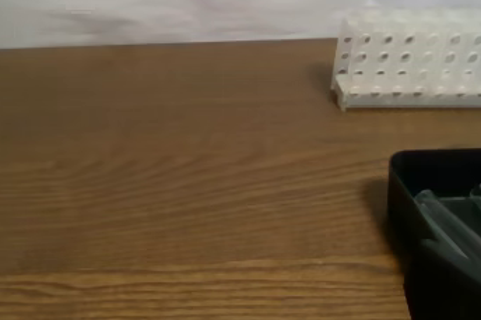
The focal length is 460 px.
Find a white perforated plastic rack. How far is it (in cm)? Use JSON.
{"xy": [420, 57], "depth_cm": 45.7}
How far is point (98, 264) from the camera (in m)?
0.315
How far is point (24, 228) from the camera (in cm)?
34.6
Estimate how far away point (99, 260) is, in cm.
31.9
